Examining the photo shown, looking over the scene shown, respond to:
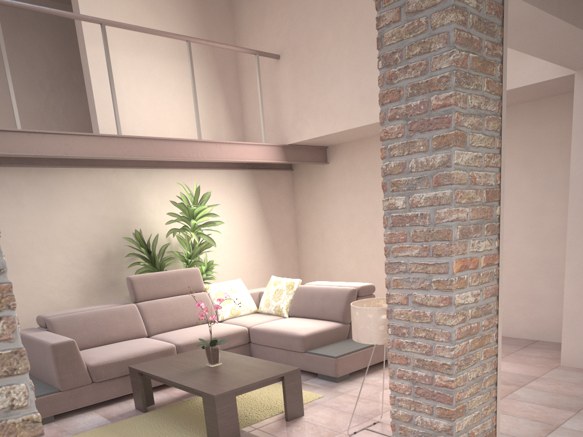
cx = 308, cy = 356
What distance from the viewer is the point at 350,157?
21.0 ft

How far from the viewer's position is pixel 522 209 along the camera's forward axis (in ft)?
16.4

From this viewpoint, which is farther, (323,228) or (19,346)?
(323,228)

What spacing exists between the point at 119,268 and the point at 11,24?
11.3ft

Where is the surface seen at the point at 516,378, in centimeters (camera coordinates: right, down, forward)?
(164, 17, 409)

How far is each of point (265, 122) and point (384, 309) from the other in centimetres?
455

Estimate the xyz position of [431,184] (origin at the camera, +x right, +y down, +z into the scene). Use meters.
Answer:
(0.55, -0.77, 2.31)

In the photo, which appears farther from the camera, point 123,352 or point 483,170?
point 123,352

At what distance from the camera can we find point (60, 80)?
670 cm

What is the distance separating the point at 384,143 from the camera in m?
2.45

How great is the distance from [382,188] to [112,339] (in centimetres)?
307

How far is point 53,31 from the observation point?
6572mm

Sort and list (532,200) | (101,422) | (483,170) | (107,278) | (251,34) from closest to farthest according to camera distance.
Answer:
1. (483,170)
2. (101,422)
3. (532,200)
4. (107,278)
5. (251,34)

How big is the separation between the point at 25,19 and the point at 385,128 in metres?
6.30

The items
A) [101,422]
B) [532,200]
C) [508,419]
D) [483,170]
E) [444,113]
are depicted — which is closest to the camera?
[444,113]

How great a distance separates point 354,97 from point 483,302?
369 centimetres

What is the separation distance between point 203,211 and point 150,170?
0.80 m

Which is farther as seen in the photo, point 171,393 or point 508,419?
point 171,393

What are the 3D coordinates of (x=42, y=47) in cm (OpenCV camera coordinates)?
(-336, -390, 651)

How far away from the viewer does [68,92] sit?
6.78 meters

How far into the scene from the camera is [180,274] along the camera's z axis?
5237 mm

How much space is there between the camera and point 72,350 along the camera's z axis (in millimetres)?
3901

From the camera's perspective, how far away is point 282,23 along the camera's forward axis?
5811 mm
